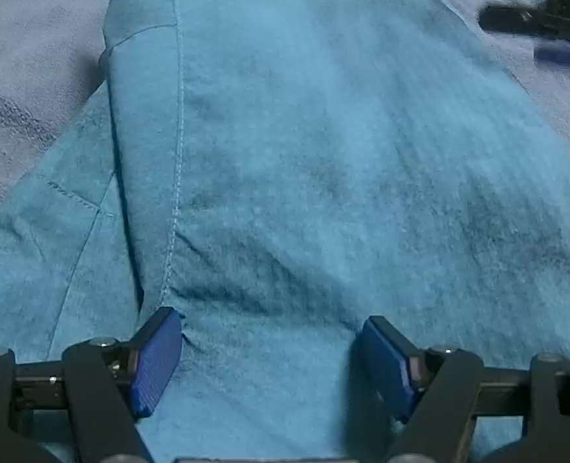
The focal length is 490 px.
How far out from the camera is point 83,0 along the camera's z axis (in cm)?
38.5

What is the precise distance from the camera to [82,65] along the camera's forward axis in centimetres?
31.0

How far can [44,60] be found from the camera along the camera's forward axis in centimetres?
30.0

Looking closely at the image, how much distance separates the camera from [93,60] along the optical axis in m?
0.320

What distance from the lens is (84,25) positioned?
1.157 ft

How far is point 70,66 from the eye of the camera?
0.304 metres

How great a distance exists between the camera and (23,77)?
0.275m

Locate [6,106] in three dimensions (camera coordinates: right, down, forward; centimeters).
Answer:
(-15.7, -6.9, 23.8)

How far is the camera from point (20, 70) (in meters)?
0.282

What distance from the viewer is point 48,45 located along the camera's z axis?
31.7cm
